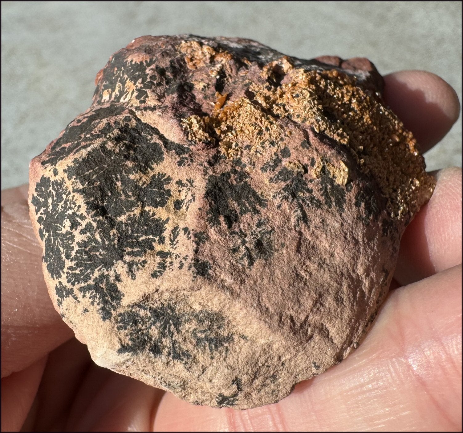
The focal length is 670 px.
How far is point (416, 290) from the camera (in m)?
0.132
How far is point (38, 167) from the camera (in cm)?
12.3
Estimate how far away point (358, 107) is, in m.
0.133
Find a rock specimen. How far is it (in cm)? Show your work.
Location: (224, 216)
Edge pixels: (52, 297), (404, 130)
Size in pixels = √((404 − 52)² + (297 − 130)²) = 390 px
Real size ≈ 7.0 cm
Distance from the camera = focal length × real size / size in pixels = 670 × 7.0 / 390 = 12.0 cm
